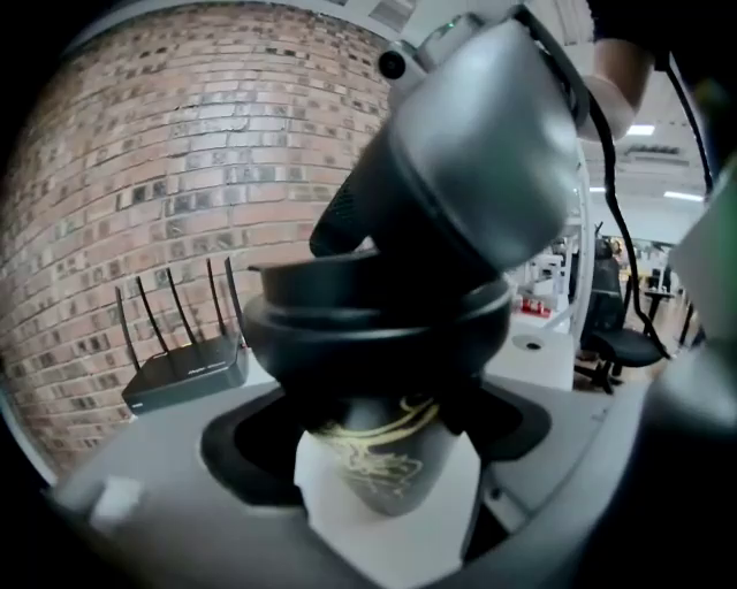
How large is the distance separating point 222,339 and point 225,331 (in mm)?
42

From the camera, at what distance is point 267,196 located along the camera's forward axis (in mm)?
408

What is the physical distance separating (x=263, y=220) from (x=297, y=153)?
239mm

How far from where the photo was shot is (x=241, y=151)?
0.335 m

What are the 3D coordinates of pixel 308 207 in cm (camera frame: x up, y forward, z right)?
(25.4, 47.7, -19.3)

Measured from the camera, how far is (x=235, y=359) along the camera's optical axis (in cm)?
23.8

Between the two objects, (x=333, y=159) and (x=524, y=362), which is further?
(x=333, y=159)

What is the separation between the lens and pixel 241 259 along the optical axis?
15.69 inches

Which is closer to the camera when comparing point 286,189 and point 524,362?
point 524,362

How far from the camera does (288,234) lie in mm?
460

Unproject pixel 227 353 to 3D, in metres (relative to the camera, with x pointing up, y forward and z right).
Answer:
(-0.114, 0.254, -0.265)

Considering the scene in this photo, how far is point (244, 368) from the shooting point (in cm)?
26.4

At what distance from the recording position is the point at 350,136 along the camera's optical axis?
502mm

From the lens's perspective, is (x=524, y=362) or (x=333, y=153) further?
(x=333, y=153)

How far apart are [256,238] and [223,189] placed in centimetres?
16.8

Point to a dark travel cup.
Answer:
[374,466]

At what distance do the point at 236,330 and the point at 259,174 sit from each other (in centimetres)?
44.8

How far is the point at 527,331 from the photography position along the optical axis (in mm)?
292
